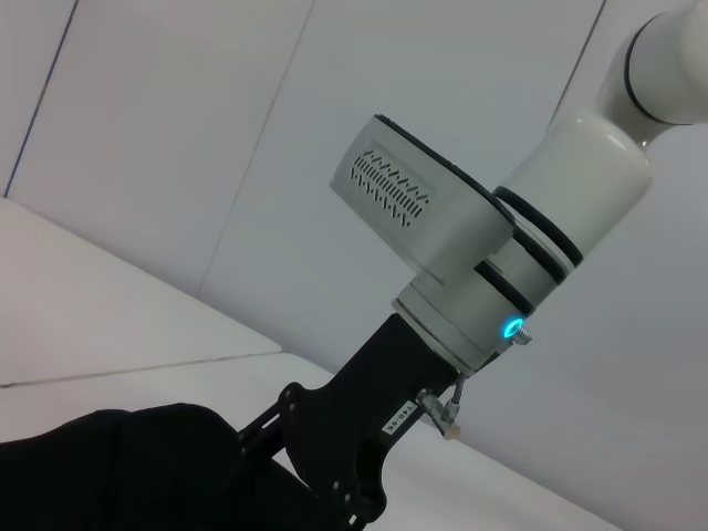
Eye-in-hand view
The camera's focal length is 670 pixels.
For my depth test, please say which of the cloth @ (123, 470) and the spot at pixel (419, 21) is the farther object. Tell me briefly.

The farther one is the spot at pixel (419, 21).

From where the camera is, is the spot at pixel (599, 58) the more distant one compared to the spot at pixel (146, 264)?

No.

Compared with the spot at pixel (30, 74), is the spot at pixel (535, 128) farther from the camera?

No.

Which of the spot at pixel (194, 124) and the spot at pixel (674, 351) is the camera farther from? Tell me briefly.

The spot at pixel (194, 124) is more distant.

